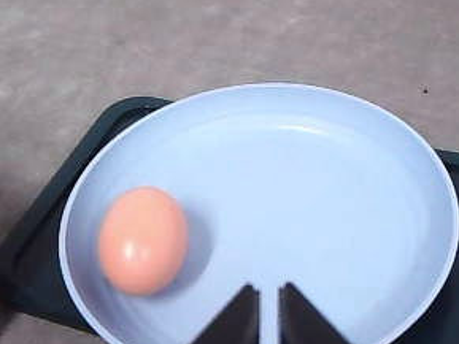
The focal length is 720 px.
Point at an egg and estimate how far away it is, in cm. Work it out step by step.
Position in the image: (145, 230)
Endpoints: (143, 187), (143, 294)
Size in the image = 294 - 187 = 107 px
Actual size ≈ 5.2 cm
Depth = focal length · actual size / size in the image = 720 · 5.2 / 107 = 35.0 cm
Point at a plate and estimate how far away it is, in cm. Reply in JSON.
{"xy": [304, 186], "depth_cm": 39.8}
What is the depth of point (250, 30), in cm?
53.1
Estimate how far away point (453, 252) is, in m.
0.33
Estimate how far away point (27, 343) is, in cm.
34.8
